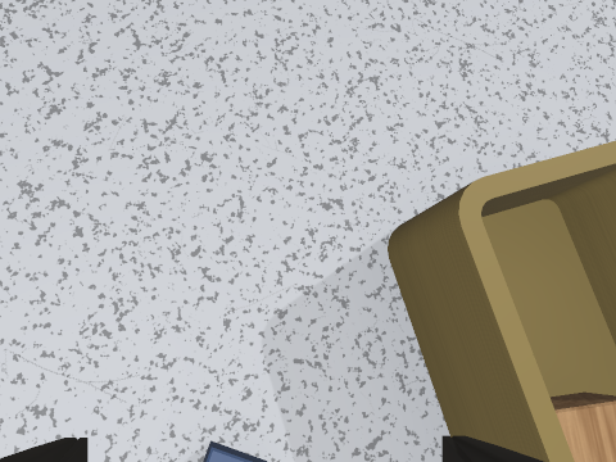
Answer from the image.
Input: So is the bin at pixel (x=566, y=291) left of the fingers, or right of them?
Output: right
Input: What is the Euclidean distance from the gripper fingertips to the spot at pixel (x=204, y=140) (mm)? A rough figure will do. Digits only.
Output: 133
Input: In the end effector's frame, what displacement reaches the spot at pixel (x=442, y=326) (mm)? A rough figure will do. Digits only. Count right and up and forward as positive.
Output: 65, 22, 57
